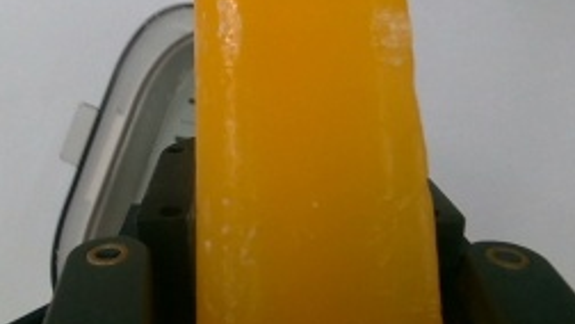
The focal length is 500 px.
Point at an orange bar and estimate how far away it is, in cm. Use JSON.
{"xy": [318, 309], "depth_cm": 7.0}
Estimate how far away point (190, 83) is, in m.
0.20
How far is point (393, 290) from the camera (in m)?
0.07
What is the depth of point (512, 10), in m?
0.23
